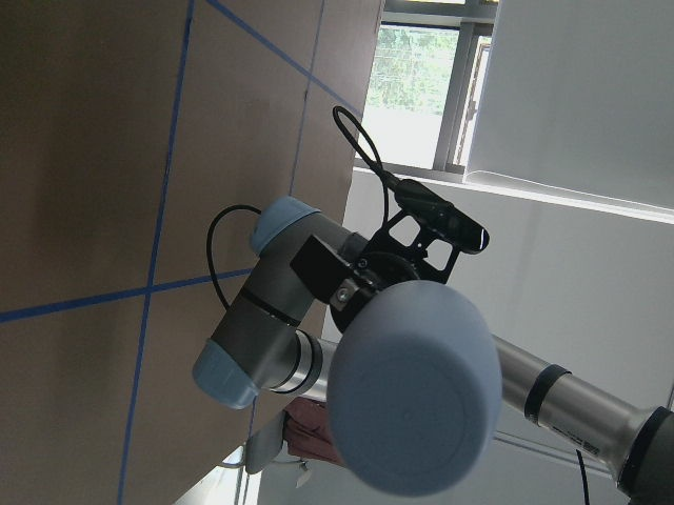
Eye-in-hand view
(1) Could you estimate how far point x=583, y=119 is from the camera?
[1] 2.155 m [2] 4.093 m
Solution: 1
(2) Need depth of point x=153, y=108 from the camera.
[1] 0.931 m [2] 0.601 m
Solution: 2
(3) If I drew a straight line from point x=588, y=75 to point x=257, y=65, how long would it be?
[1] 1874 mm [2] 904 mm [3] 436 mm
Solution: 1
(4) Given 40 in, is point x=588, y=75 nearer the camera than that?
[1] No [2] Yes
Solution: 1
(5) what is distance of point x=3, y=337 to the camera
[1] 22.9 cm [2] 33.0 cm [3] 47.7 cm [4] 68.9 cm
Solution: 3
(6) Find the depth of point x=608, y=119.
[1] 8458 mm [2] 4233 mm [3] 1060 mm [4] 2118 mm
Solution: 4
